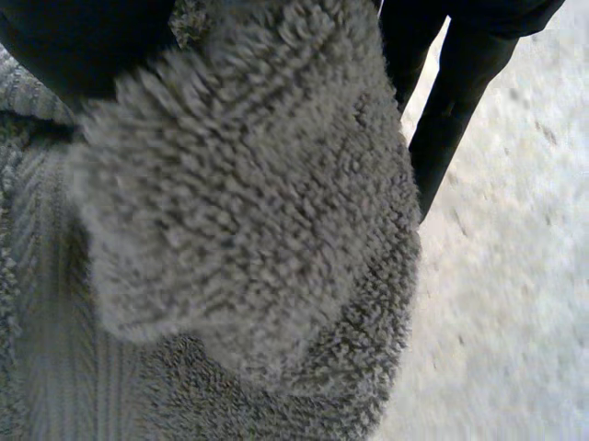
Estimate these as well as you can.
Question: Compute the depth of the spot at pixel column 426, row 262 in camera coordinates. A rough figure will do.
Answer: I'd estimate 47 centimeters.

